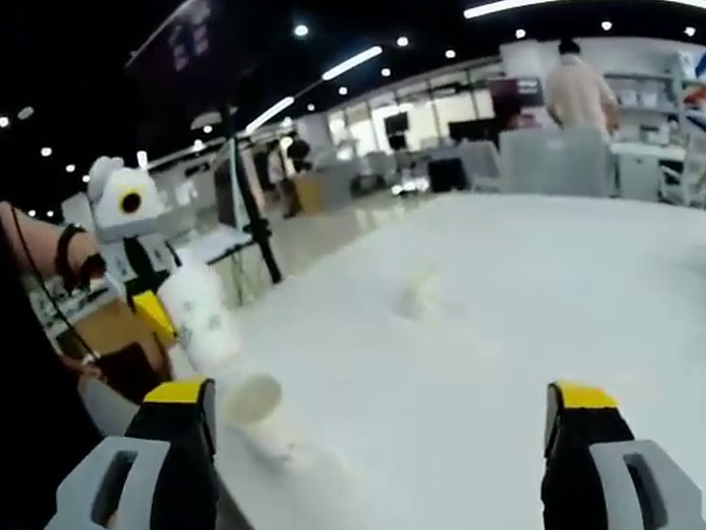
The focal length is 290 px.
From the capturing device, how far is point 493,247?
2.079 ft

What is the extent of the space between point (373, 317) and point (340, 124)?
5.809 meters

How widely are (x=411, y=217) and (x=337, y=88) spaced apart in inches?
216.56

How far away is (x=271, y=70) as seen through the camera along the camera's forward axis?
3885mm

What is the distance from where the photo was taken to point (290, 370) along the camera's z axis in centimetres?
43.3

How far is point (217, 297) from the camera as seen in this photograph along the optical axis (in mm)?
231

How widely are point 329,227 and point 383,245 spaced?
12.092 ft

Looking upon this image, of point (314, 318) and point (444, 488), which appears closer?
point (444, 488)

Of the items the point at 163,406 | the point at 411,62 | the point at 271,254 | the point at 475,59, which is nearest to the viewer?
the point at 163,406

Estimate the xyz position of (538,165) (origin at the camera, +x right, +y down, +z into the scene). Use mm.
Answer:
(700, -377, 892)

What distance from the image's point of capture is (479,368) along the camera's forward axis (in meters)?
0.331

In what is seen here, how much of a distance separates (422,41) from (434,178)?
242.6 centimetres

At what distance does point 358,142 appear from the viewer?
5.435m

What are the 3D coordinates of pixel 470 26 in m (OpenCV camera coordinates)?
(1.750, -3.761, 3.120)

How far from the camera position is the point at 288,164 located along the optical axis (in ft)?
17.776

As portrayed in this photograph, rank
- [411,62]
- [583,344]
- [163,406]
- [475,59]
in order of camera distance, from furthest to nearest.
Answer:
[411,62] → [475,59] → [583,344] → [163,406]

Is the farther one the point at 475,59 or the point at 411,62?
the point at 411,62

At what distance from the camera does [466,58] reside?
4.194 meters

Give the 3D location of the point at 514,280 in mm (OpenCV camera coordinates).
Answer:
(301, 31, 485)

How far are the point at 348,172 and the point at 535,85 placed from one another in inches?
151.22

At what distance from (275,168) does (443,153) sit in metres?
3.258

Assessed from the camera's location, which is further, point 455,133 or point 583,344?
point 455,133

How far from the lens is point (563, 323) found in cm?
34.1
